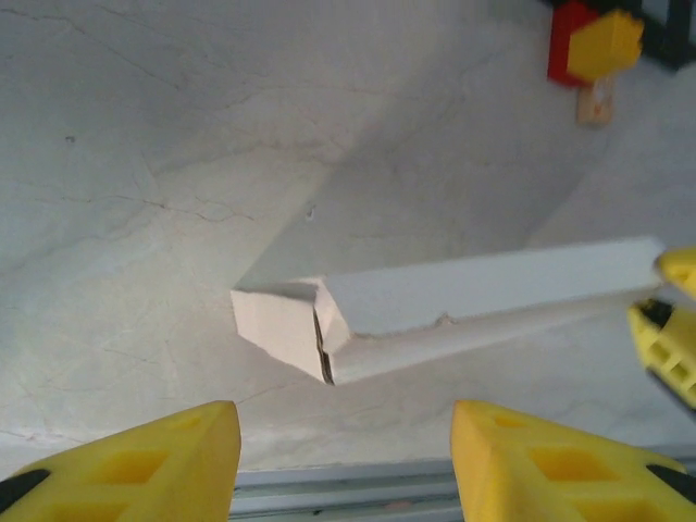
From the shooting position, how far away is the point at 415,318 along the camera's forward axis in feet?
0.45

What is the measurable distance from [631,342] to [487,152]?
26.4 cm

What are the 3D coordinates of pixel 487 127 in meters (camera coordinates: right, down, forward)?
(0.118, -0.109, 0.344)

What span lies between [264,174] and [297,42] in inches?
3.49

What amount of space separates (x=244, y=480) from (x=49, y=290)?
155mm

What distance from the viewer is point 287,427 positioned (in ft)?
0.89

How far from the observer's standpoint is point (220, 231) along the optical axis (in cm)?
25.1

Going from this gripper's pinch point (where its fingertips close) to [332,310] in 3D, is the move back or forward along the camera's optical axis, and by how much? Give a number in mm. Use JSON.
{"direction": "forward", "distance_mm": 43}

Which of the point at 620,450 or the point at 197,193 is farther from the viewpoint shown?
the point at 197,193

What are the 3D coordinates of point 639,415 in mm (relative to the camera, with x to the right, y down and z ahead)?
(315, 162, 446)

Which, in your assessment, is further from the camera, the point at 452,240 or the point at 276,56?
the point at 452,240

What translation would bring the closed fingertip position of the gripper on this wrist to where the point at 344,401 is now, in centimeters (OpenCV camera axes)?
(0.1, 5.9, 19.6)

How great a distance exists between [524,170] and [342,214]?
0.593 ft

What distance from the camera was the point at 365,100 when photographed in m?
0.29

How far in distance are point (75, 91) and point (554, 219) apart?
370 millimetres

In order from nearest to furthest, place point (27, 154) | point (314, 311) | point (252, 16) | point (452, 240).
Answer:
point (314, 311)
point (27, 154)
point (252, 16)
point (452, 240)

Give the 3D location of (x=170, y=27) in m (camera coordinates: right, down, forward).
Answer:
(-0.096, -0.132, 0.237)

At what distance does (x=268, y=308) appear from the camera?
191mm

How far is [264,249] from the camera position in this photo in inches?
10.36

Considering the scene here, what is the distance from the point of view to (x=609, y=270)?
19.3 cm

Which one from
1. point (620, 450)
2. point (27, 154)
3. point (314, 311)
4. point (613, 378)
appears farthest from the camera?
point (613, 378)

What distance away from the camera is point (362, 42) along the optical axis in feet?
0.96

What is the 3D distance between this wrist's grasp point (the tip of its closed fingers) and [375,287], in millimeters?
56

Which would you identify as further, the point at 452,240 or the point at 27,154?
the point at 452,240

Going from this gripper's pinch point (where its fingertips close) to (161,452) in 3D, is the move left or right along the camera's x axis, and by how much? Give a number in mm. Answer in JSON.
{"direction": "left", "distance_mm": 30}

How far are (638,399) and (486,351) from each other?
23.0 cm

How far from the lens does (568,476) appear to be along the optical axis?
72mm
